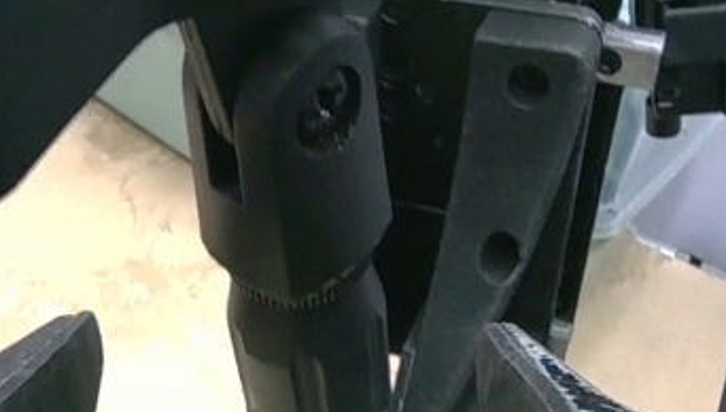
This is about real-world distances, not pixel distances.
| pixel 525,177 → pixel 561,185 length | 1.6 cm |
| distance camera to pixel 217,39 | 10.4 cm |
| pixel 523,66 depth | 17.1 cm |
